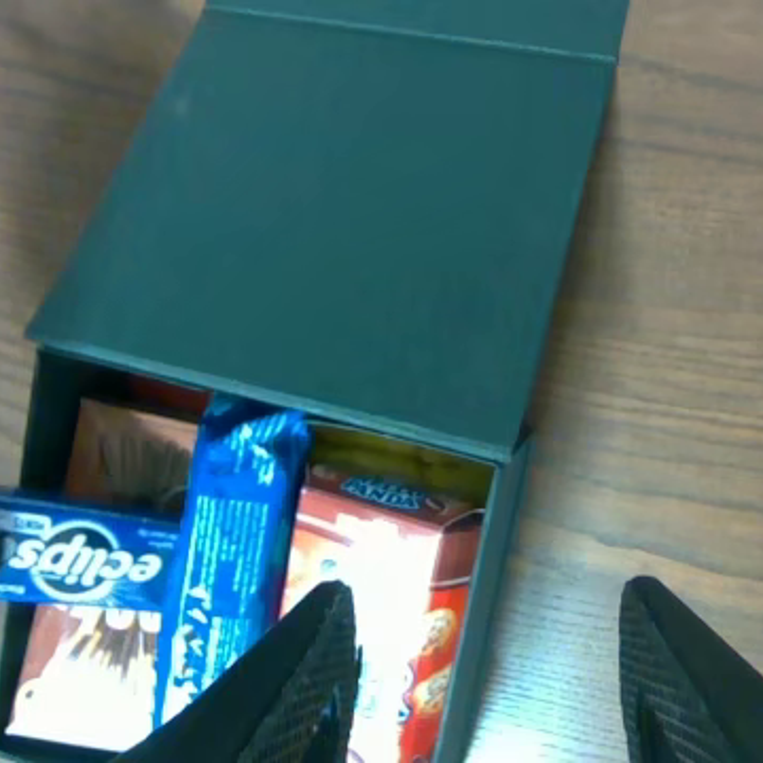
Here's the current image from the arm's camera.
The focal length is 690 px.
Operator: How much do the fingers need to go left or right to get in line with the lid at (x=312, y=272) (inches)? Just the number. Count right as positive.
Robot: -2.6
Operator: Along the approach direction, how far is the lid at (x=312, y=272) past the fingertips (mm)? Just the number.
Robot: 191
